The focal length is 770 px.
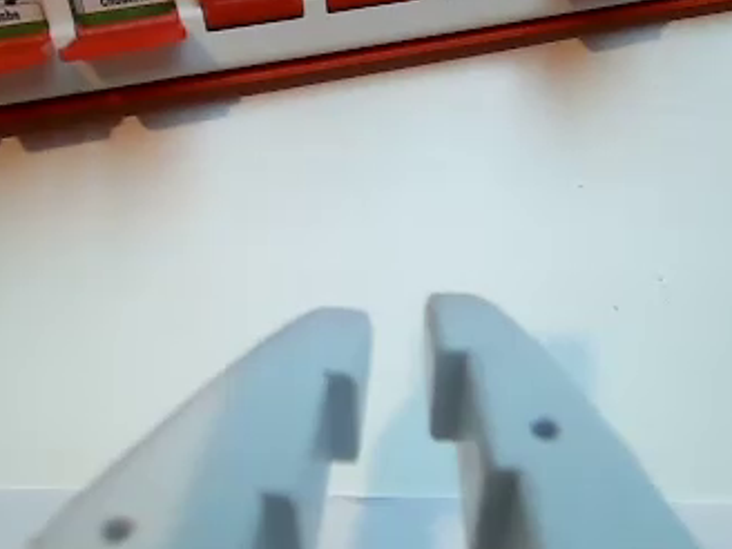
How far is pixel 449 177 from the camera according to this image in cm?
21.1

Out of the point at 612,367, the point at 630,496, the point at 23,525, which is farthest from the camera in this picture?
the point at 612,367

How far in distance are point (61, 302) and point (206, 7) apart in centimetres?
8.3

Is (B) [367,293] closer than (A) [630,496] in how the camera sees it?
No

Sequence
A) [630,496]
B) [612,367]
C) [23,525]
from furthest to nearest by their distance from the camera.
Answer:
1. [612,367]
2. [23,525]
3. [630,496]

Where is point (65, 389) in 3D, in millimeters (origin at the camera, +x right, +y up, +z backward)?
(-73, -28, -187)

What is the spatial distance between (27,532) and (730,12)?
23.8 centimetres

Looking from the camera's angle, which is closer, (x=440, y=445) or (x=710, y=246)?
(x=440, y=445)

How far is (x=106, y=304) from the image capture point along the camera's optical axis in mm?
193

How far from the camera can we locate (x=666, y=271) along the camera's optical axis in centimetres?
20.9

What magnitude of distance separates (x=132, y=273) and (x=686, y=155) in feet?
0.507

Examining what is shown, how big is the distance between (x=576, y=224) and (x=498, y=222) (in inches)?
0.84

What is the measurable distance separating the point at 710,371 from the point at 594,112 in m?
0.077

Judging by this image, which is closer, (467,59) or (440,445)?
(440,445)

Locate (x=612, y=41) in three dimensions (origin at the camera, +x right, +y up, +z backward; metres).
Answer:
(0.072, 0.068, -0.227)

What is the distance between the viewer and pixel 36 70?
18.8 cm

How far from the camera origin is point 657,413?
0.651 ft

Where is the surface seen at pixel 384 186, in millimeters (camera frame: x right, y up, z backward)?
(5, 24, -208)

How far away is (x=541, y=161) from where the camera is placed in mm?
215

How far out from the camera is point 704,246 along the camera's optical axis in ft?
0.696

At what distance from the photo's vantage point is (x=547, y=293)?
205mm

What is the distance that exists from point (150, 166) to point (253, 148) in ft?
0.091

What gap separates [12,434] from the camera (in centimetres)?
18.3
